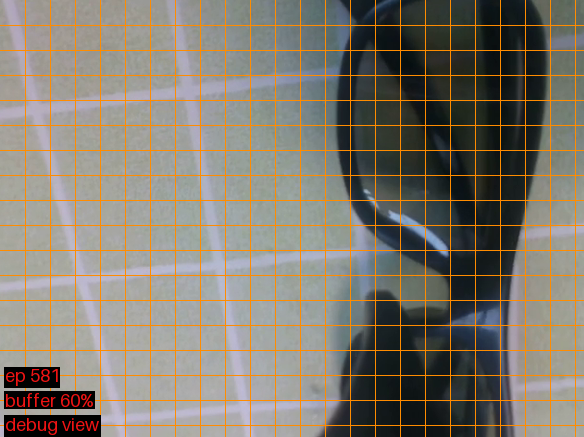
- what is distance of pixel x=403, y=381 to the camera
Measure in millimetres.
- Depth: 85 mm.
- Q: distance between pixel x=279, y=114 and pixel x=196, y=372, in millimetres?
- roughly 86 mm
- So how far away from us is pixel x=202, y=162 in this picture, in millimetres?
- Approximately 165 mm.
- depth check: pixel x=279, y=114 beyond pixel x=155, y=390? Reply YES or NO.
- NO.
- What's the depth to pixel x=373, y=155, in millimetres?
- Somewhere near 158 mm.
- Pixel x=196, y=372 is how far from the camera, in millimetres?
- 185 mm from the camera.
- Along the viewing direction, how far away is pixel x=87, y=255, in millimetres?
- I'd say 172 mm.
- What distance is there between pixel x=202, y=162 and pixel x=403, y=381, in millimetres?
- My estimate is 99 mm.
